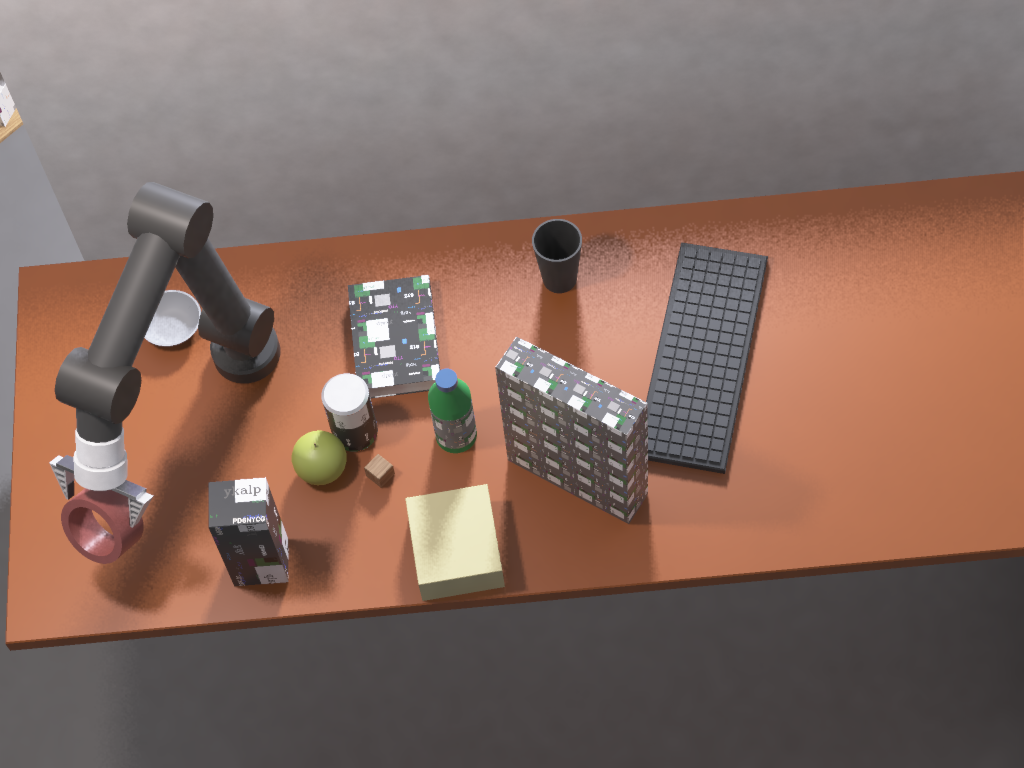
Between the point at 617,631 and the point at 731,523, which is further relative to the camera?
the point at 617,631

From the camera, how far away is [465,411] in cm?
299.6

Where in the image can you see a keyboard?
(703, 356)

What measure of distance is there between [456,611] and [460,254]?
96.4 centimetres

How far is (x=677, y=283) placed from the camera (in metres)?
3.184

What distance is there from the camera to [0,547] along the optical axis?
4104 millimetres

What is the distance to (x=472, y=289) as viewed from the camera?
321.6 centimetres

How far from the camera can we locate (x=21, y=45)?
3.271m

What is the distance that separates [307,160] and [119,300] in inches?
35.61

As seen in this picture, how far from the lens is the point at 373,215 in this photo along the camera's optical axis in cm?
375.8

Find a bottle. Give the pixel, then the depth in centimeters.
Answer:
(452, 412), 298.2 centimeters

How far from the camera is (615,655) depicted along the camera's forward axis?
154.80 inches

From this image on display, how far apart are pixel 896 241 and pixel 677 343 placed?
371 mm

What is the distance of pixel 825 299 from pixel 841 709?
39.01 inches

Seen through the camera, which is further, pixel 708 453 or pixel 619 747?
pixel 619 747

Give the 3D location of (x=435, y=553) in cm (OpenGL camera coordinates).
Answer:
(-10.4, -23.1, -295.6)

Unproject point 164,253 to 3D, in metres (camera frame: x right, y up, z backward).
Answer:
(-0.440, 0.165, -2.745)

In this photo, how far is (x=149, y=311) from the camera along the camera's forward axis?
2.756 metres

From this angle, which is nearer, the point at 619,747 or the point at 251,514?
the point at 251,514
